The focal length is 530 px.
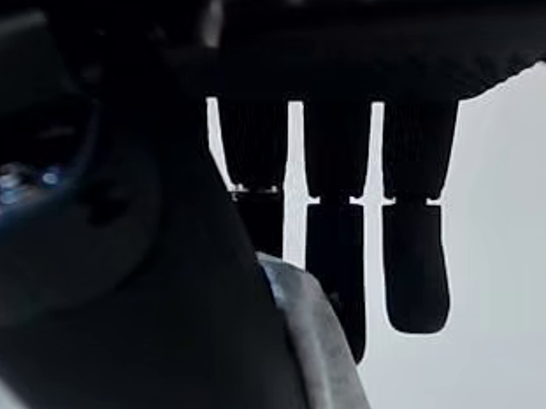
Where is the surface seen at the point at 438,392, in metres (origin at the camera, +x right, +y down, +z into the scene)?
(0.164, 0.187, 0.500)

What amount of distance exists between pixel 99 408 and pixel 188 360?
0.043 feet

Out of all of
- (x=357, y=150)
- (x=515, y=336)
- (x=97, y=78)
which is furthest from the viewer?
(x=515, y=336)

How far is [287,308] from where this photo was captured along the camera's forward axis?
0.300ft

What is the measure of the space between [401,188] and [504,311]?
0.415 m

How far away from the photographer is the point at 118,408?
66 millimetres

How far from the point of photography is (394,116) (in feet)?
0.398

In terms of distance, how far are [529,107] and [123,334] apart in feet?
1.728

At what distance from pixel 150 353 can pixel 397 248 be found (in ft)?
0.270

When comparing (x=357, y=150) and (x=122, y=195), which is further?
(x=357, y=150)

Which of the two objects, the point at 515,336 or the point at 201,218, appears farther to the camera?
the point at 515,336

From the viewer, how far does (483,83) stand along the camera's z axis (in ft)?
0.250

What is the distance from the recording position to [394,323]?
0.130 metres

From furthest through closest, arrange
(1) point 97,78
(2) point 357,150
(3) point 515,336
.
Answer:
(3) point 515,336 → (2) point 357,150 → (1) point 97,78

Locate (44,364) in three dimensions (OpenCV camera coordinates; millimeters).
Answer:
(-26, 19, 61)

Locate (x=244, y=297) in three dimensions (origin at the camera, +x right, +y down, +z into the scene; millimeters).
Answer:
(-4, 12, 68)

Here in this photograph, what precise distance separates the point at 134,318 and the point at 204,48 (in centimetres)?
3.1

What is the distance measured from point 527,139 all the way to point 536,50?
1.593 ft

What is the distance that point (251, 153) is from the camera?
5.30 inches

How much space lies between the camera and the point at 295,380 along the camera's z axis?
0.084m

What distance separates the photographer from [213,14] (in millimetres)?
57

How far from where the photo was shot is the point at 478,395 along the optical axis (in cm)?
48.1
